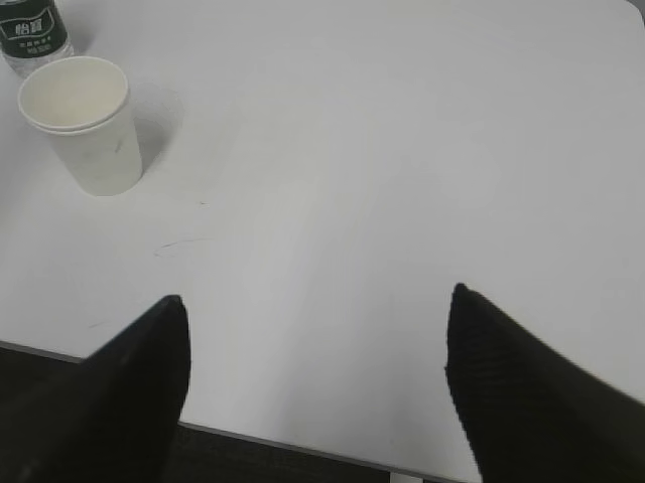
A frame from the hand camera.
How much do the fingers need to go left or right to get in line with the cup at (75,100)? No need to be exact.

18 cm left.

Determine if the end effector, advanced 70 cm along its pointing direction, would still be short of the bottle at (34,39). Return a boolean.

False

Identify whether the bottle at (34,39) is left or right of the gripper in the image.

Left.

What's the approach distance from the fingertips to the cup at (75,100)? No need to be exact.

Approx. 29 cm.

